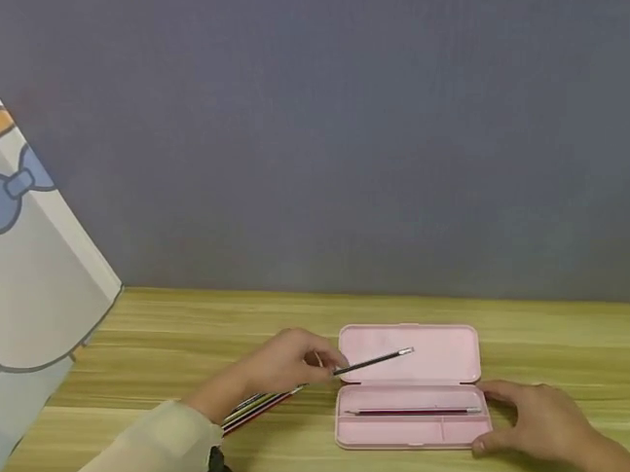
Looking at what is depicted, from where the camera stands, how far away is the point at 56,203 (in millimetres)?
648

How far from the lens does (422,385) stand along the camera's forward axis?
0.585m

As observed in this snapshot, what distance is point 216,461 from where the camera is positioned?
1.447 ft

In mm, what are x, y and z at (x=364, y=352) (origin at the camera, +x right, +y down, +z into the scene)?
(68, 178, 598)

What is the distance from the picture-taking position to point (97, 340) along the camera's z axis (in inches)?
27.99

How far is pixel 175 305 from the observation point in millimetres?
754

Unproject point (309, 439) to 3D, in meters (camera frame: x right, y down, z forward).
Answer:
(-0.006, 0.285, 0.556)

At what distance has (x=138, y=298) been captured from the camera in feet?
2.564

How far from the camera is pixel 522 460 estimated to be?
0.503 m

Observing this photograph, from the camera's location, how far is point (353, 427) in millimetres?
559

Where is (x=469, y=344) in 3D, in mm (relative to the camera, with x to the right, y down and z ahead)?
(221, 173, 603)

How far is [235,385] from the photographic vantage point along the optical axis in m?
0.467

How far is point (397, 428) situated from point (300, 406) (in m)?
0.133
